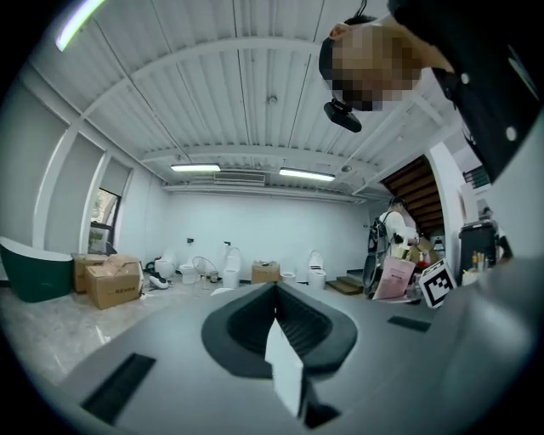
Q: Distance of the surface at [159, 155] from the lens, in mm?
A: 2025 mm
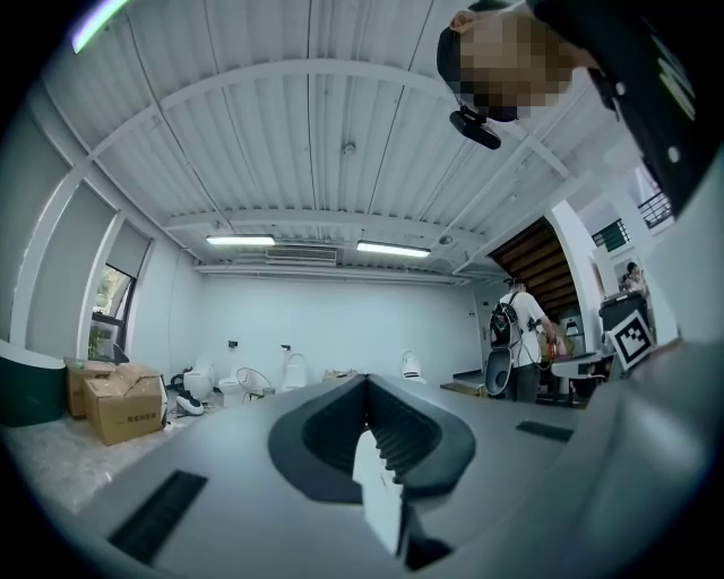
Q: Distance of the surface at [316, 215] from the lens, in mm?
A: 2112 mm
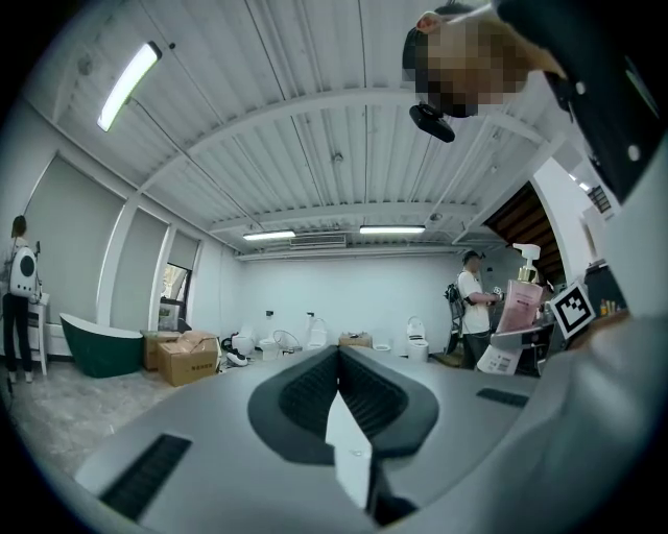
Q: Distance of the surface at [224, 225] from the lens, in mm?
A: 2836 mm
